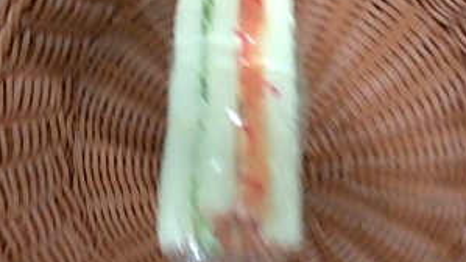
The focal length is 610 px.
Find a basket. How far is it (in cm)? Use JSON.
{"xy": [454, 138], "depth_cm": 30.4}
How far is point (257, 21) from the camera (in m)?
0.253
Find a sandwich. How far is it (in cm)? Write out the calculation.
Location: (231, 99)
Endpoints: (167, 113), (301, 111)
Size in pixels = √((301 − 167)² + (113 − 111)²) = 134 px
Actual size ≈ 5.2 cm
Depth = focal length × actual size / size in pixels = 610 × 5.2 / 134 = 23.7 cm
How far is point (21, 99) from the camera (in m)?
0.301
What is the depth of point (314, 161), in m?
0.316
